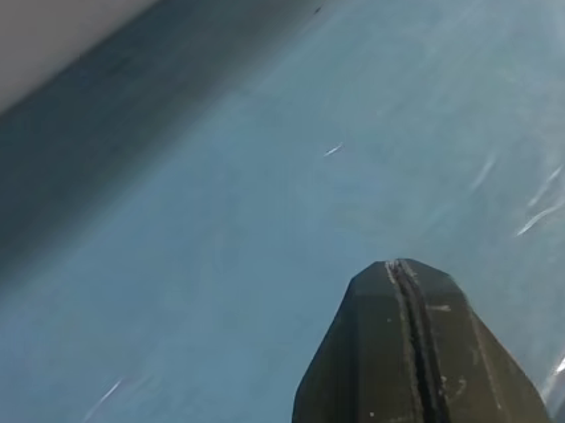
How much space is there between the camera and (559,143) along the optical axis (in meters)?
0.249

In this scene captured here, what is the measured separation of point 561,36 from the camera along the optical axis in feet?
0.999

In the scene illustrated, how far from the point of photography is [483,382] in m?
0.063

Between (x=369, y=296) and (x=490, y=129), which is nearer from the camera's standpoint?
(x=369, y=296)

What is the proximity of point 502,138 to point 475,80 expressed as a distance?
0.173 feet

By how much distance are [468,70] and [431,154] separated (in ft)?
0.242

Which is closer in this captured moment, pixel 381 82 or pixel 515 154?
pixel 515 154

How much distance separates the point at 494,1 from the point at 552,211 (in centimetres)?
18.8

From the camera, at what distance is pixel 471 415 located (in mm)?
59

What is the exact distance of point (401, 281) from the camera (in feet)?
0.268

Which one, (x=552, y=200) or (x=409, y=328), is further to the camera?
(x=552, y=200)

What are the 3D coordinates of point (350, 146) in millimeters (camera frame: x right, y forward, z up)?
(38, 286, 35)

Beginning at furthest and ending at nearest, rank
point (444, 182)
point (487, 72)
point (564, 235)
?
point (487, 72) → point (444, 182) → point (564, 235)

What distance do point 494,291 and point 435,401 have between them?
0.527 ft

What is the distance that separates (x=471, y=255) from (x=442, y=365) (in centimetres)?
16.8

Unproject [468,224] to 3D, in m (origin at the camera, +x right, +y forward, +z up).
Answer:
(0.086, 0.232, -0.006)

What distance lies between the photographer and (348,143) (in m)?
0.287

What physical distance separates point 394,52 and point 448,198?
0.131 metres

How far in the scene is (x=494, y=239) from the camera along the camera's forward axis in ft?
0.731

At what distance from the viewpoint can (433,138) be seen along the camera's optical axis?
274 millimetres

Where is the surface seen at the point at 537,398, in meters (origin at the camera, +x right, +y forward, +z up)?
(0.033, 0.064, -0.024)

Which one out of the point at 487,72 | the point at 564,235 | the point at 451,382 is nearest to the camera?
the point at 451,382

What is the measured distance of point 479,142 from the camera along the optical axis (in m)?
0.263
